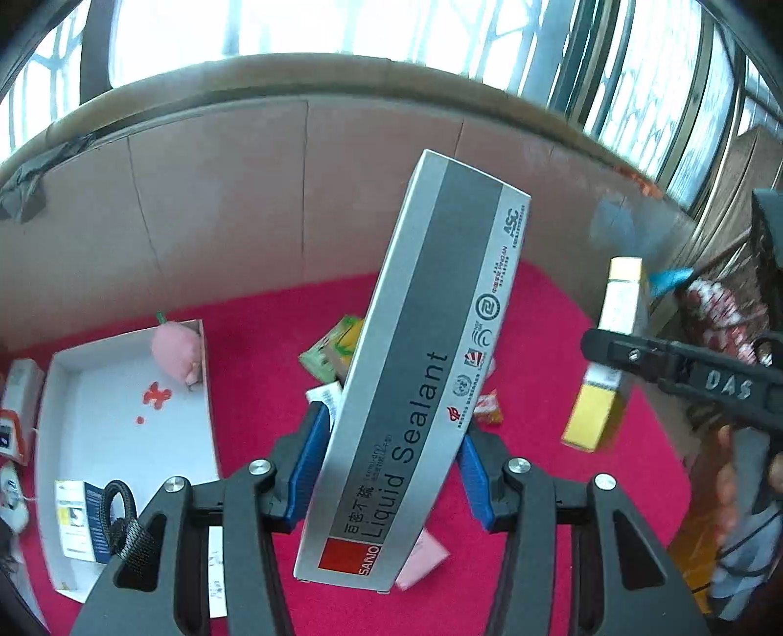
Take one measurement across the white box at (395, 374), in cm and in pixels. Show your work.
Physical span ≈ 4.1 cm
Endpoints: (352, 360), (476, 400)
Span in the image = √((476 - 352)² + (400 - 360)²) = 130 px
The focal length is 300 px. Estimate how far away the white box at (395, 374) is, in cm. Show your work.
Depth = focal length × physical span / span in the image = 300 × 4.1 / 130 = 9.5 cm
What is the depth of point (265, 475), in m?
0.071
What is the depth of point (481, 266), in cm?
9.0
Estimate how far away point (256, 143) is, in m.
0.248
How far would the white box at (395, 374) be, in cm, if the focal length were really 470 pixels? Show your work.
Depth = focal length × physical span / span in the image = 470 × 4.1 / 130 = 14.8 cm
